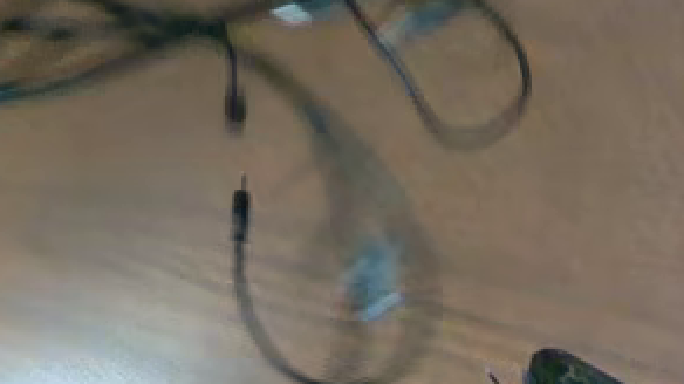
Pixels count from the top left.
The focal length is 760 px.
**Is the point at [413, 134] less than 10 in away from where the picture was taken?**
No.

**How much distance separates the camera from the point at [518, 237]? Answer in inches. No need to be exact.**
Roughly 14 in.

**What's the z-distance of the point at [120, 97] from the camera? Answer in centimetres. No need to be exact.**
Roughly 46 cm.

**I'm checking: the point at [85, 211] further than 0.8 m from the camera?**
No.

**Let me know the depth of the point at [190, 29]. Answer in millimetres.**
Roughly 440 mm.

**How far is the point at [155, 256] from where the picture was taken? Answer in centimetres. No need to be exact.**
Roughly 44 cm.

